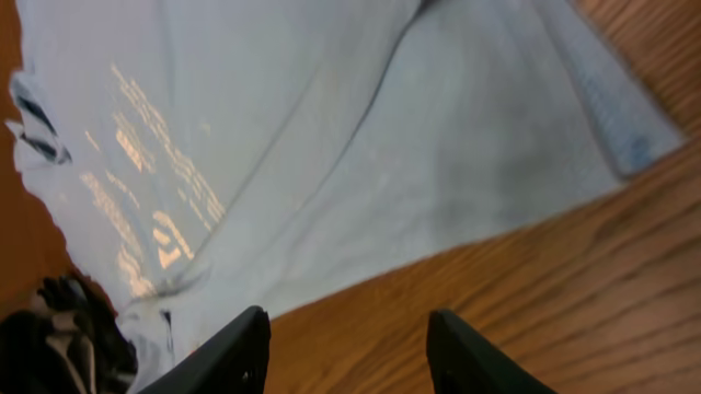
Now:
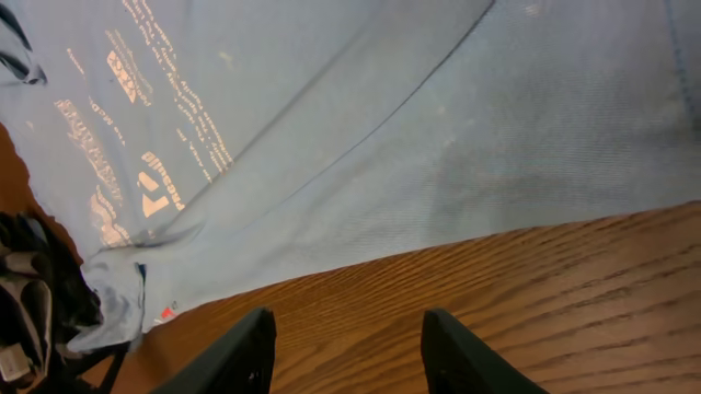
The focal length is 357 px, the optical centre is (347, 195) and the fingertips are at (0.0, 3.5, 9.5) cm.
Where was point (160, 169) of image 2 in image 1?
[170, 225]
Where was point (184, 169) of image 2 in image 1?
[188, 223]
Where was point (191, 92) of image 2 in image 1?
[184, 158]
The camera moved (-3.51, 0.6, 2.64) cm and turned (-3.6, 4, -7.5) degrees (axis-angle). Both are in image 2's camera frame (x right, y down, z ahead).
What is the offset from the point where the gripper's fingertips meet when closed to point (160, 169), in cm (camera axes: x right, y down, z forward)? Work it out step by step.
In image 1: (170, 225)
Lens distortion: small
Corrected for the turn = (170, 225) rotated by (3.6, -4, 7.5) degrees = (137, 177)
Disparity in x = 137 − 160 = -23 px
Pixels from centre = 137 − 347 = -210 px
Depth = (focal length × move right − pixels from centre × move ahead) / disparity = (357 × (-3.51) − (-210) × 2.64) / (-23) = (-1253.07 − (-554.4)) / (-23) = -698.67 / (-23) = 30.4 cm
Right of the camera ≈ -16.1 cm
Down from the camera ≈ -2.3 cm
Offset = (right, down, depth) − fingertips = (-16.1, -2.3, 30.4) − (0.0, 3.5, 9.5) = (-16.1, -5.8, 20.9) cm
Between the fingers? no
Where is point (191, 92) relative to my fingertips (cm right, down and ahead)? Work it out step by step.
In image 1: (184, 158)
Lens distortion: small
Corrected for the turn = (184, 158) rotated by (3.6, -4, 7.5) degrees = (159, 110)
Disparity in x = 159 − 191 = -32 px
Pixels from centre = 159 − 347 = -188 px
Depth = (focal length × move right − pixels from centre × move ahead) / disparity = (357 × (-3.51) − (-188) × 2.64) / (-32) = (-1253.07 − (-496.32)) / (-32) = -756.75 / (-32) = 23.6 cm
Right of the camera = (x − centre x) × depth / focal length = (191 − 347) × 23.6 / 357 = -10.3 cm
Down from the camera = (y − centre y) × depth / focal length = (92 − 195) × 23.6 / 357 = -6.8 cm
Offset = (right, down, depth) − fingertips = (-10.3, -6.8, 23.6) − (0.0, 3.5, 9.5) = (-10.3, -10.3, 14.1) cm
Between the fingers? no
